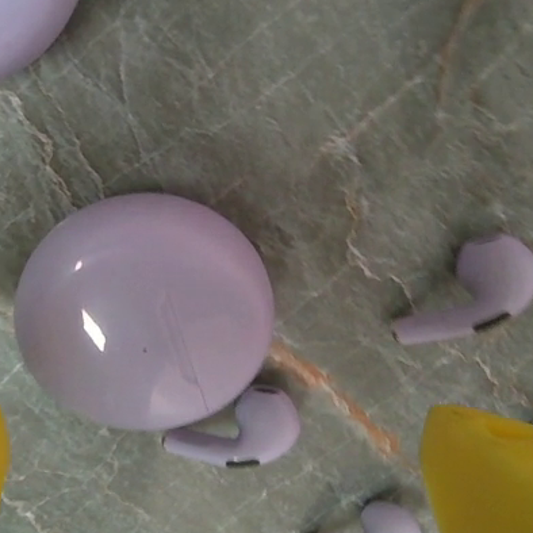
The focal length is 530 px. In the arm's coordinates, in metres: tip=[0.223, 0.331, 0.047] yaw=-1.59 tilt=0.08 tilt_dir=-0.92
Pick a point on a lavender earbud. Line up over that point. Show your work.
Lavender earbud: pixel (268, 420)
Where the gripper would land: (210, 385)
Gap right in the picture ≈ 0.013 m
Gap up in the picture ≈ -0.018 m
Picture right, in the arm's axes = (cos(yaw), sin(yaw)) = (cos(-1.59), sin(-1.59)) = (-0.019, -1.000)
Picture up, in the arm's axes = (-sin(yaw), cos(yaw)) = (1.000, -0.019)
Move = gap right × picture right + gap up × picture up = 0.013 × (-0.019, -1.000) + (-0.018) × (1.000, -0.019) = (-0.018, -0.013) m
New position = tip + move = (0.223, 0.331) + (-0.018, -0.013) = (0.205, 0.318) m
Length of the move = √((-0.018)² + (-0.013)²) = 0.022 m
Lined up before the move (within 0.02 m)? 0.022 ≥ 0.02, so no
